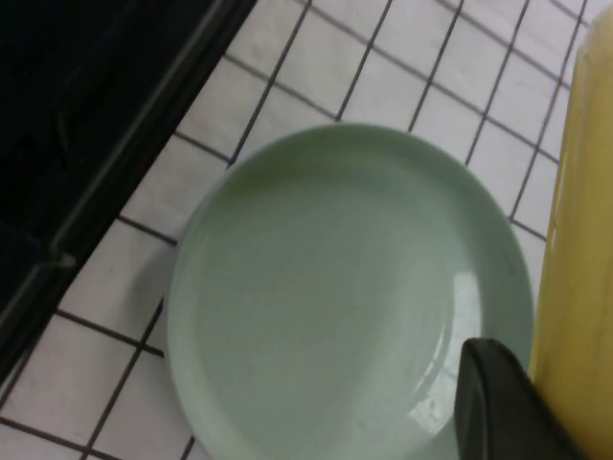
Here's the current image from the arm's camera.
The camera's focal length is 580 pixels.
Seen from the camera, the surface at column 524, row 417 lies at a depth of 85mm.
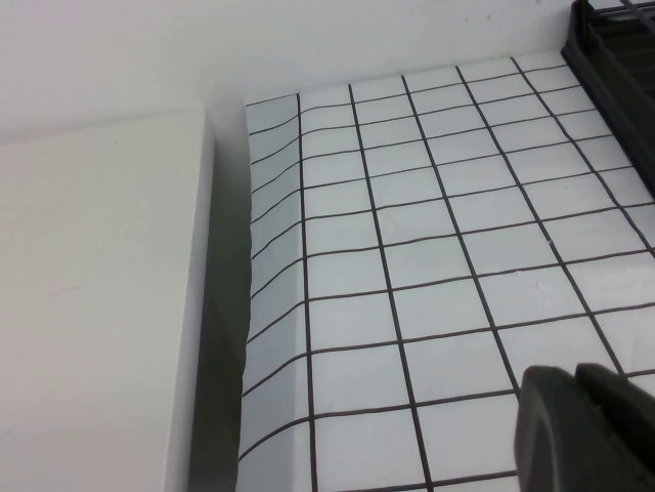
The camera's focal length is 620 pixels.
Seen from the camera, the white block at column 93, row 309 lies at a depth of 437mm.
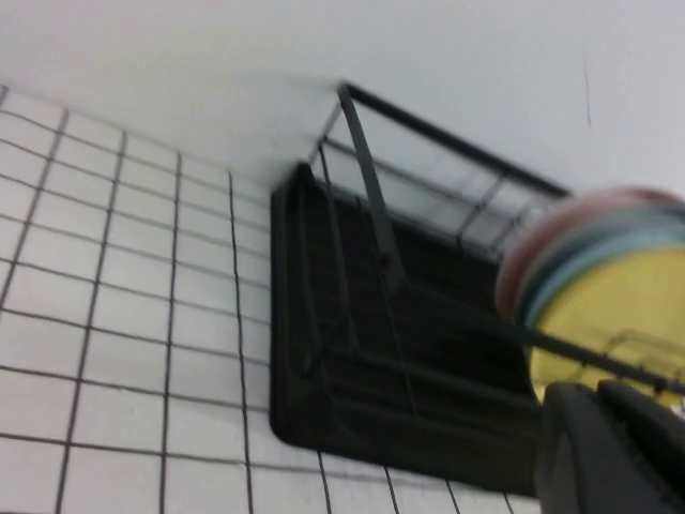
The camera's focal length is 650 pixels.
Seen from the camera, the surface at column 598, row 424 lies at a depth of 95mm.
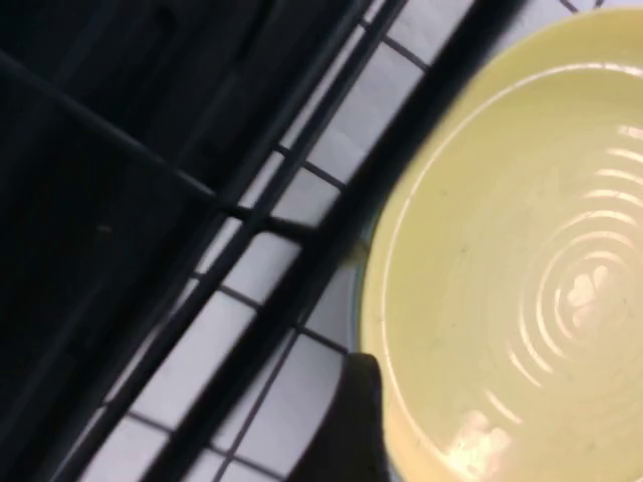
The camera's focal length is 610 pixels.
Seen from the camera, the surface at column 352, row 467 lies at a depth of 78mm.
